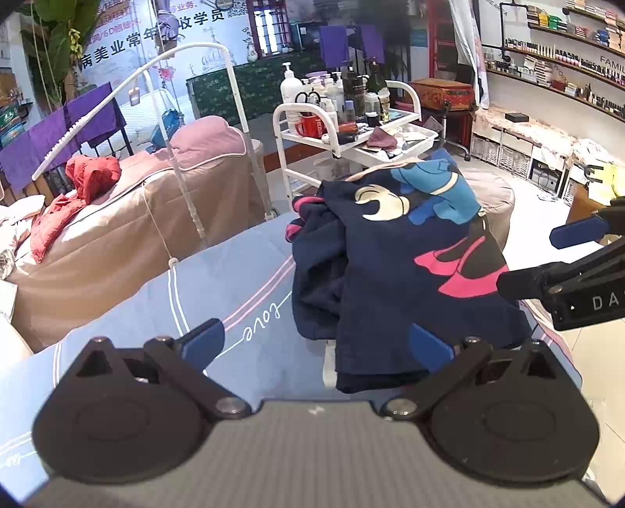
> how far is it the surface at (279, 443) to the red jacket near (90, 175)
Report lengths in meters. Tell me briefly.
Close to 1.398 m.
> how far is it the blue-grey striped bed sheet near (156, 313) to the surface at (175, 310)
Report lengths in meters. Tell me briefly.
Close to 0.051 m.
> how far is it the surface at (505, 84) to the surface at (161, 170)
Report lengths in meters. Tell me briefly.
Close to 3.326 m.
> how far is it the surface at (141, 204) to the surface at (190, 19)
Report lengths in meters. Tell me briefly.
Close to 3.383 m.
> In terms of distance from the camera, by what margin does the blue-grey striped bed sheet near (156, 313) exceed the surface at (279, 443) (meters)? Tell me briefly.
Looks like 0.463 m.
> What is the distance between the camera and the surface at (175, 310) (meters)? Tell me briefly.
Roughly 0.508 m.
